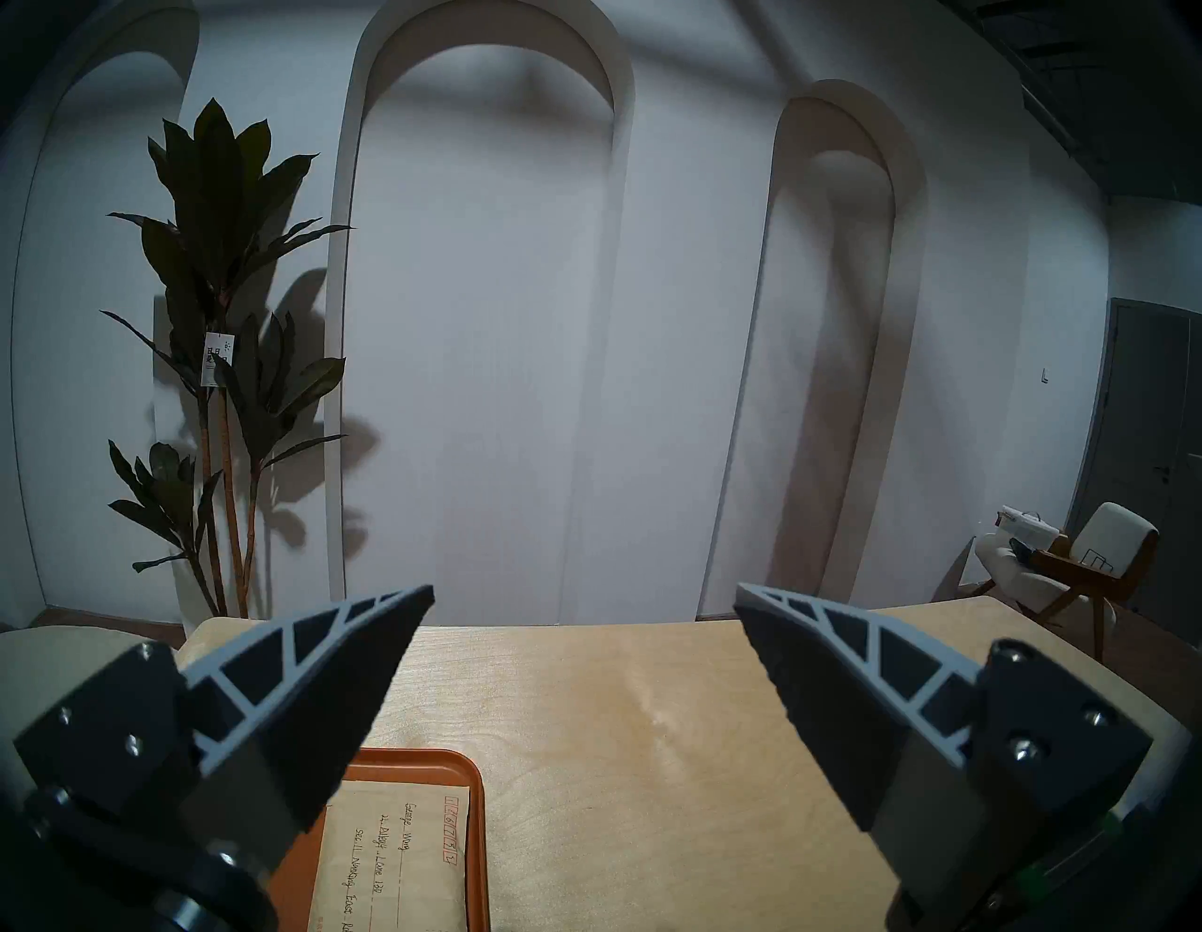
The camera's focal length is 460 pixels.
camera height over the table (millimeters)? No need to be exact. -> It's 324 mm up.
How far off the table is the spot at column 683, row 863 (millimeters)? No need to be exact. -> Its height is 0 mm.
